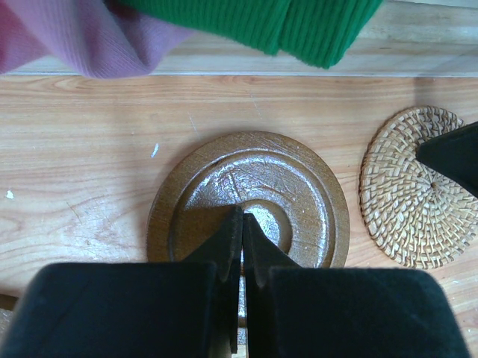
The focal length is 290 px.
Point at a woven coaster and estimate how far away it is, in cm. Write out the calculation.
Location: (420, 216)
Endpoints: (402, 112), (431, 267)
Apparent size = sqrt((431 - 402)^2 + (267 - 112)^2) = 158 px
Actual size: about 10.4 cm
Distance = focal length * actual size / apparent size = 290 * 10.4 / 158 = 19.1 cm
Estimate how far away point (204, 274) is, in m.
0.036
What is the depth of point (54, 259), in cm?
13.1
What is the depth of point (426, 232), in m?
0.189
